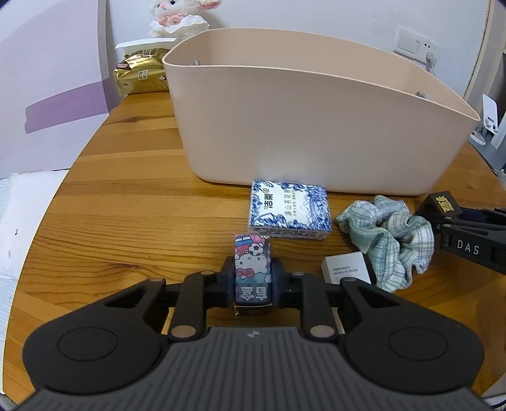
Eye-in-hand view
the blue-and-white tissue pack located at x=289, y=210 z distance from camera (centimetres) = 17.8
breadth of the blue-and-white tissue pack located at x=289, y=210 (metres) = 0.063
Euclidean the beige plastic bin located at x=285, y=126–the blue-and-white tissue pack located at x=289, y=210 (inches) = 2.5
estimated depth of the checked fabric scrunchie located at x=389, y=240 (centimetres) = 14.5
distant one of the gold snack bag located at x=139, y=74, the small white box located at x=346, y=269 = gold snack bag
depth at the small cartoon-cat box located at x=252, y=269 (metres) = 0.133
